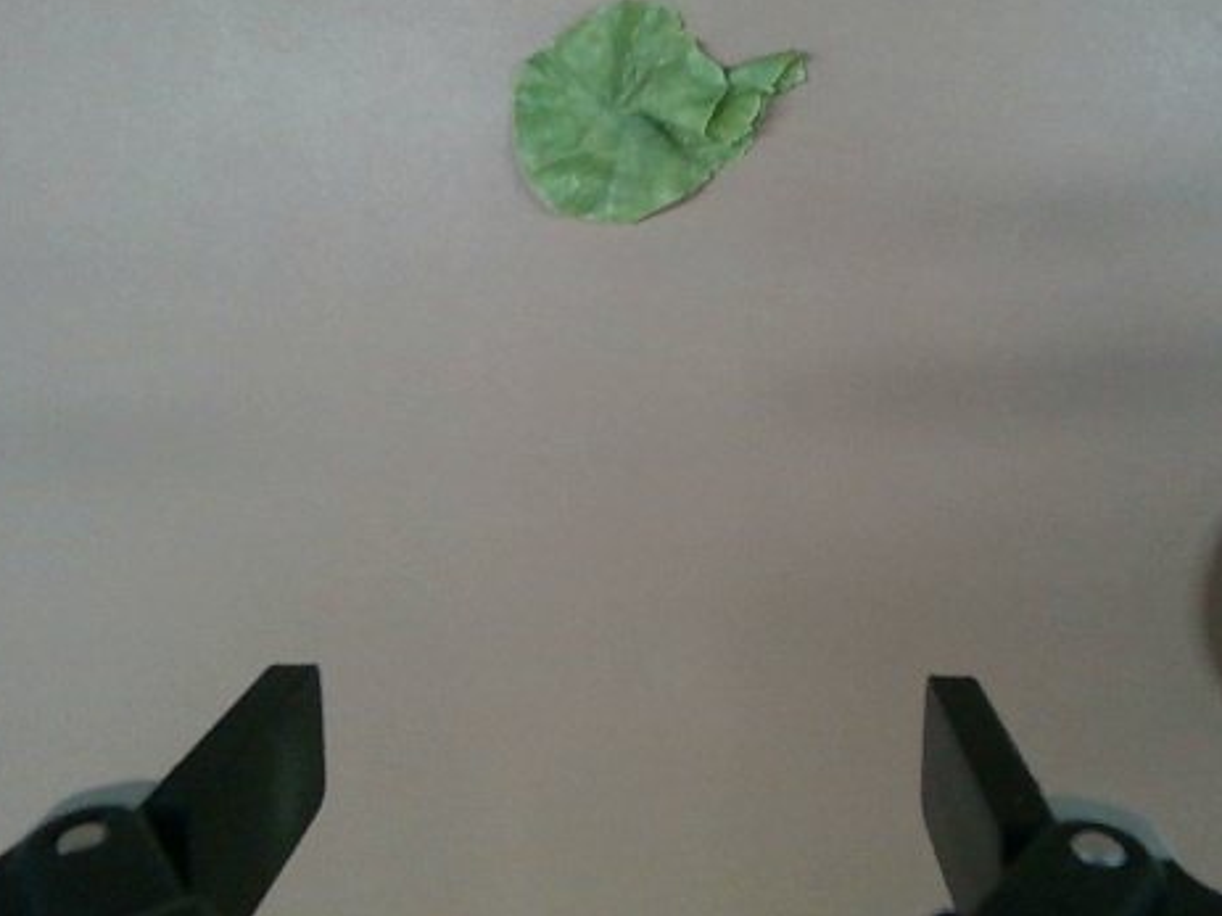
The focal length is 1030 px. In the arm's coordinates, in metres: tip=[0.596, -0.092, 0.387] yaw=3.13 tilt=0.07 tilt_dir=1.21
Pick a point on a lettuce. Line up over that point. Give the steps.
Lettuce: at (629, 120)
Spot straight below the gripper: (688, 341)
Offset right in the image ~ -0.027 m
Offset up in the image ~ 0.118 m
Image right, in the arm's axes = (cos(yaw), sin(yaw)) = (cos(3.13), sin(3.13)) = (-1.000, 0.012)
Image up, in the arm's axes = (-sin(yaw), cos(yaw)) = (-0.012, -1.000)
Move = offset right * image right + offset up * image up = -0.027 * (-1.000, 0.012) + 0.118 * (-0.012, -1.000) = (0.026, -0.118) m
Target = tip + move = (0.596, -0.092) + (0.026, -0.118) = (0.622, -0.210) m
Length of the move = sqrt(0.026**2 + (-0.118)**2) = 0.121 m
Lined up already (within 0.02 m)? 0.121 >= 0.02, so no
